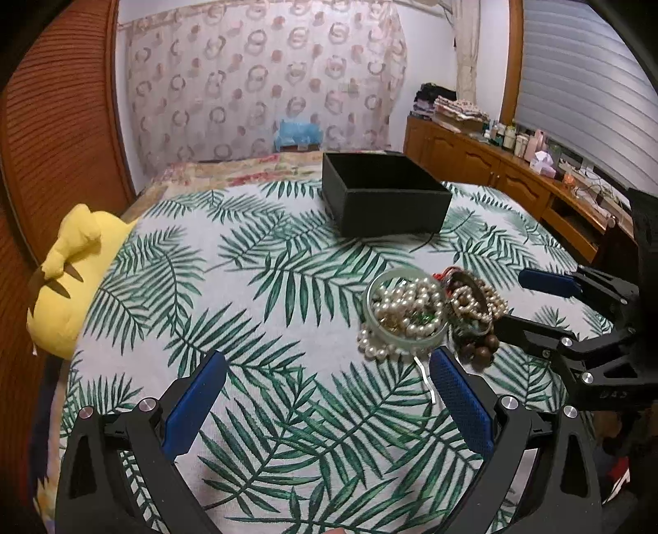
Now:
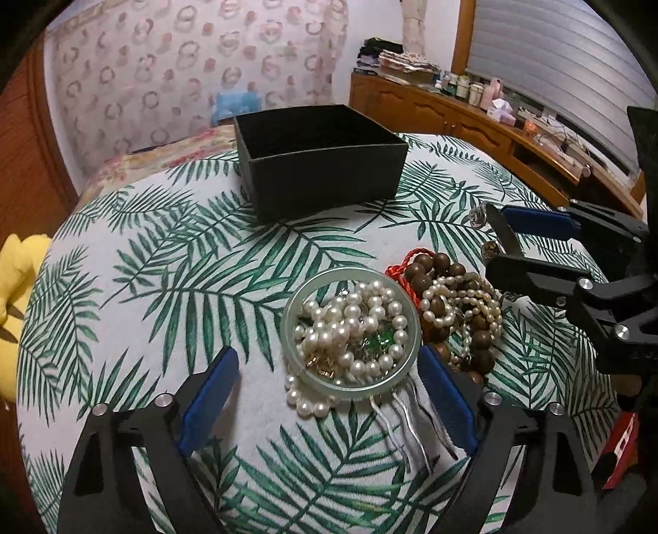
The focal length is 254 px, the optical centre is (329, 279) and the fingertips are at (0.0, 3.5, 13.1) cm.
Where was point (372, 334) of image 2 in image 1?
[419, 311]
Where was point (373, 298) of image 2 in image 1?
[422, 288]
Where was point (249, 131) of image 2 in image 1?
[343, 167]
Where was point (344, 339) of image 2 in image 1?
[404, 309]
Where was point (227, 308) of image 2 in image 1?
[318, 286]
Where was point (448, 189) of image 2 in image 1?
[481, 231]
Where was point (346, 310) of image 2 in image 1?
[406, 293]
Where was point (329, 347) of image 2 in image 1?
[395, 312]
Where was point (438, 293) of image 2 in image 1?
[464, 293]
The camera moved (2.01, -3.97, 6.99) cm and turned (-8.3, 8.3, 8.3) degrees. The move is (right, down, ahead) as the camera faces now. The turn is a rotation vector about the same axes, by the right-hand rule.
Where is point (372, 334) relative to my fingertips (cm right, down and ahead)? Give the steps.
In image 1: (419, 311)
Lens distortion: small
Without the rotation = (419, 311) rotated by (8.3, -8.3, -8.3) degrees = (380, 263)
Parallax in y = 263 − 334 = -71 px
Pixels from centre = 263 − 279 = -16 px
Depth = (focal length × move down − pixels from centre × move ahead) / parallax = (254 × (-3.97) − (-16) × 6.99) / (-71) = (-1008.38 − (-111.84)) / (-71) = -896.54 / (-71) = 12.6 cm
Right of the camera = (x − centre x) × depth / focal length = (372 − 329) × 12.6 / 254 = 2.1 cm
Down from the camera = (y − centre y) × depth / focal length = (334 − 279) × 12.6 / 254 = 2.7 cm
From the fingertips = (right, down, depth) − fingertips = (2.1, 2.7, 12.6) − (0.0, 3.5, 13.1) = (2.1, -0.8, -0.5) cm
Is that point where the fingertips would close? maybe
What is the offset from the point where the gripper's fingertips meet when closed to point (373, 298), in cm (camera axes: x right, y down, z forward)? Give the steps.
In image 1: (422, 288)
Lens distortion: small
Without the rotation = (422, 288) rotated by (8.3, -8.3, -8.3) degrees = (380, 241)
Parallax in y = 241 − 298 = -57 px
Pixels from centre = 241 − 279 = -38 px
Depth = (focal length × move down − pixels from centre × move ahead) / parallax = (254 × (-3.97) − (-38) × 6.99) / (-57) = (-1008.38 − (-265.62)) / (-57) = -742.76 / (-57) = 13.0 cm
Right of the camera = (x − centre x) × depth / focal length = (373 − 329) × 13.0 / 254 = 2.3 cm
Down from the camera = (y − centre y) × depth / focal length = (298 − 279) × 13.0 / 254 = 1.0 cm
From the fingertips = (right, down, depth) − fingertips = (2.3, 1.0, 13.0) − (0.0, 3.5, 13.1) = (2.3, -2.5, -0.1) cm
Is that point where the fingertips would close? no
